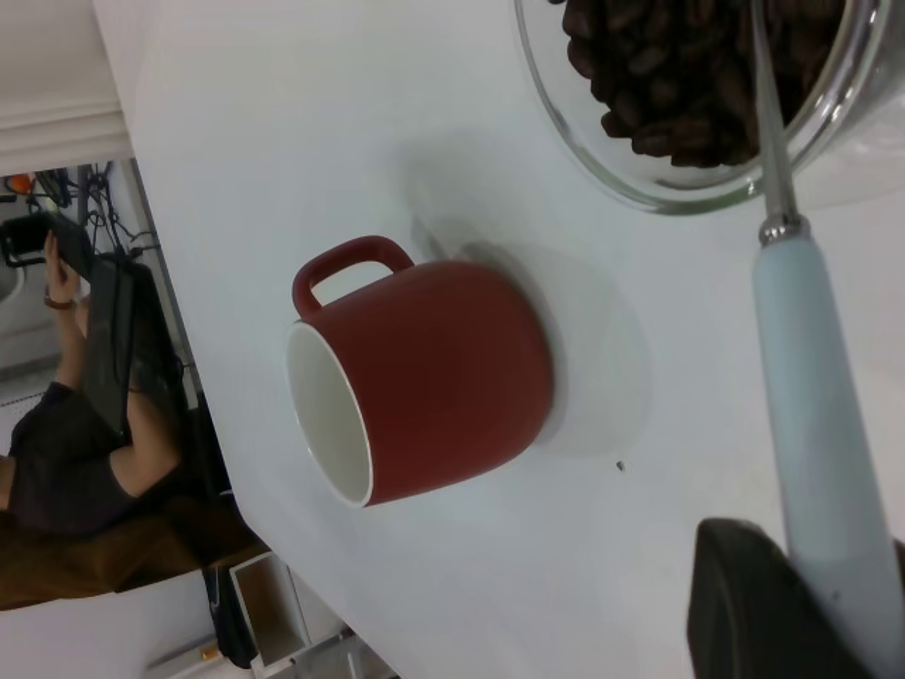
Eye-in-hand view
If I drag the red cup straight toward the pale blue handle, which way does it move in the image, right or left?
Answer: right
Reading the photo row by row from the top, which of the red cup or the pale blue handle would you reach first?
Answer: the red cup
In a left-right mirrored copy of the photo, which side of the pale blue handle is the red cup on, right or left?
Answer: right
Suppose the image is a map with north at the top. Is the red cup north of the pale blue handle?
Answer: yes
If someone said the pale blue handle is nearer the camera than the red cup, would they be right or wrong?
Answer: right
